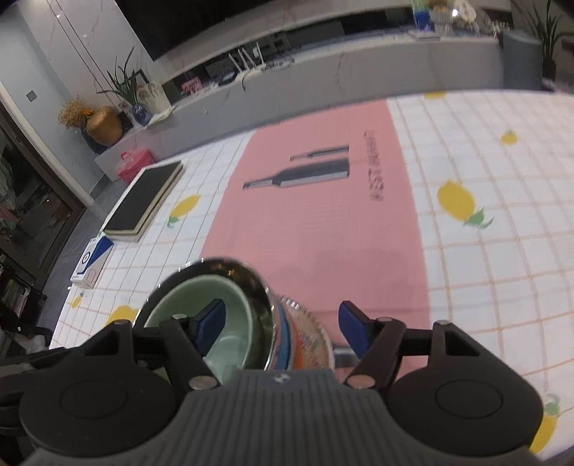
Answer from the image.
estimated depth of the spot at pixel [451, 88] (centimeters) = 110.8
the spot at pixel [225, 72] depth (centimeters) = 148.6
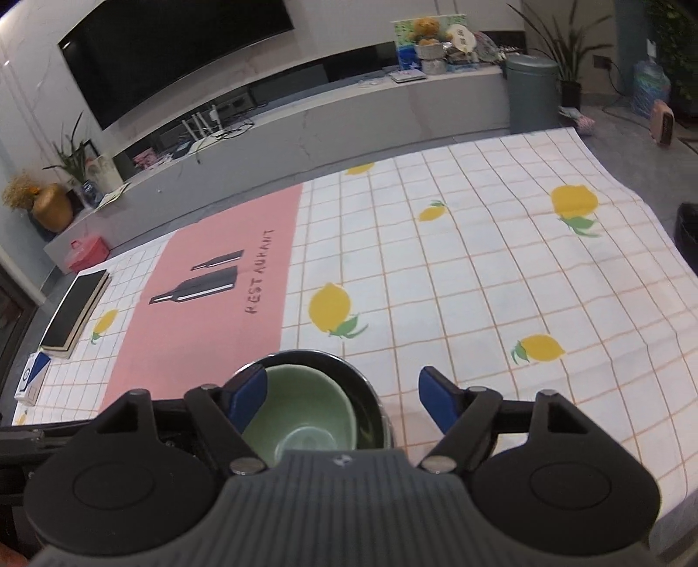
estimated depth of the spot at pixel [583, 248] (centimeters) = 30.6
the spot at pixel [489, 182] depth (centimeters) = 42.8
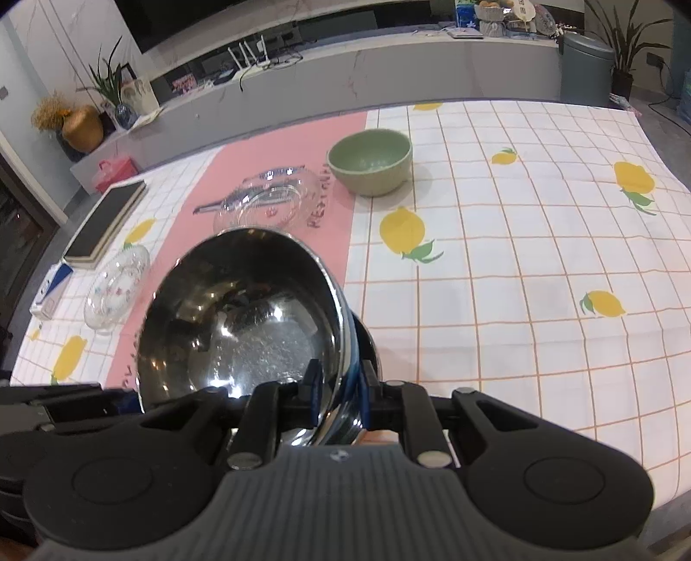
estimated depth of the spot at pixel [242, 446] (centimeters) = 6.0
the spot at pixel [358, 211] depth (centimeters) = 36.5
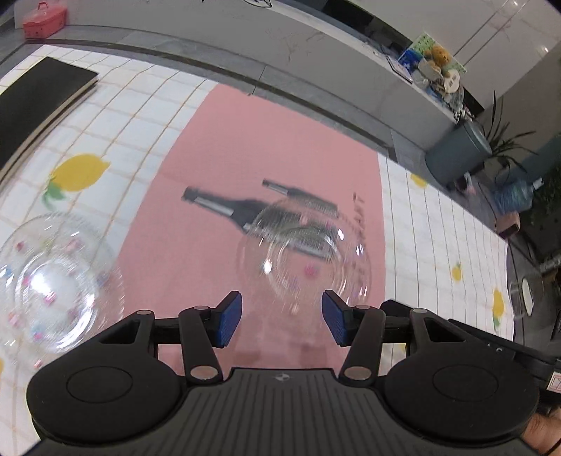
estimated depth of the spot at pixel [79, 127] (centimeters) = 22.7
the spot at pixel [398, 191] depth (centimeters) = 41.0
